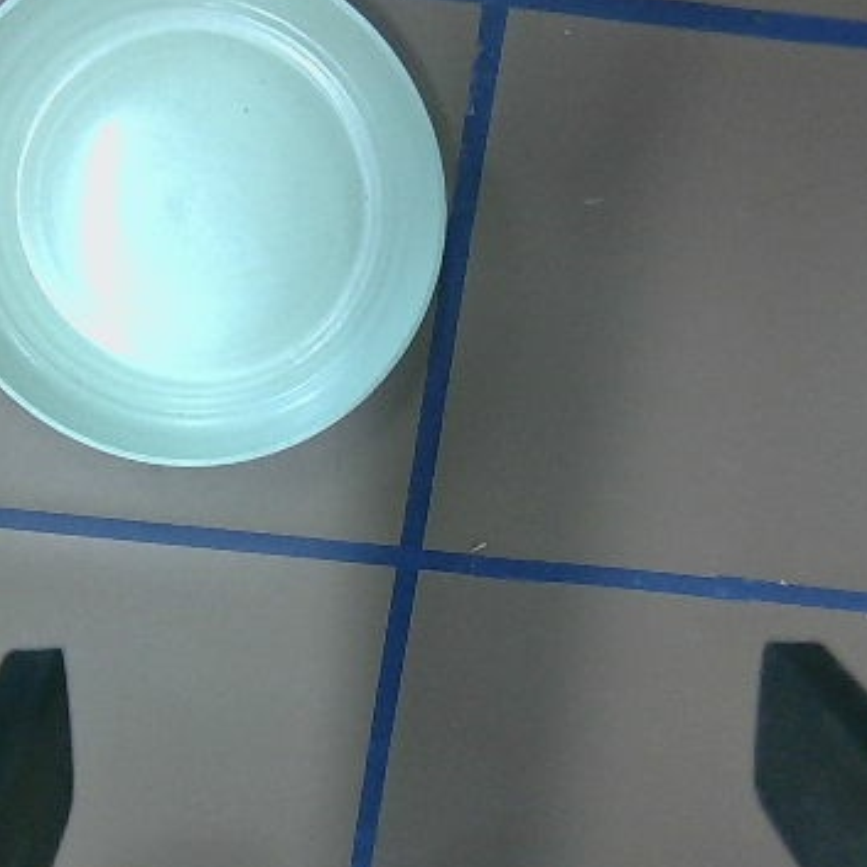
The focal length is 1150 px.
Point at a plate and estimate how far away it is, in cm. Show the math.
Pixel: (187, 185)
Opposite edges: (0, 385), (364, 20)
Size in the image = √((364 − 0)² + (385 − 20)²) = 515 px
True size ≈ 19.6 cm
Depth = focal length × true size / size in the image = 1150 × 19.6 / 515 = 43.8 cm
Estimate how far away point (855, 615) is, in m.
0.514
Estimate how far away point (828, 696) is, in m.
0.127
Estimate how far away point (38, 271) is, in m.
0.451
